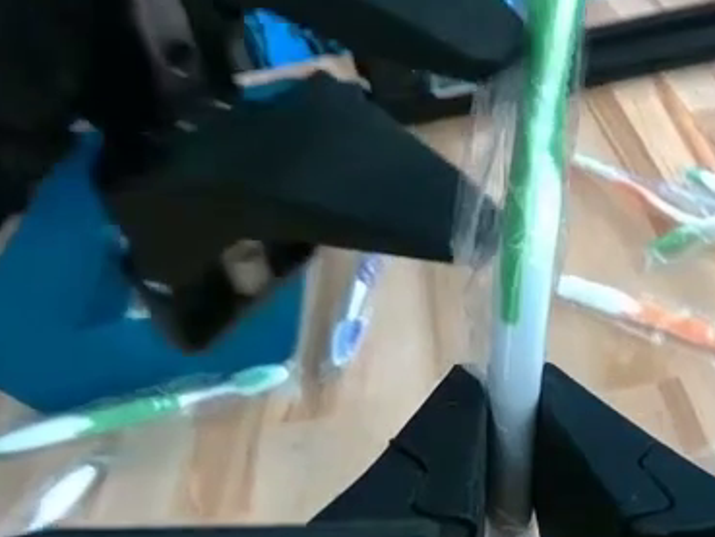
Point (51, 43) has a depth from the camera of 5.1 inches.
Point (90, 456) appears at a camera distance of 14.6 inches.
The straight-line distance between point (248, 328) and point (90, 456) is 4.6 inches.
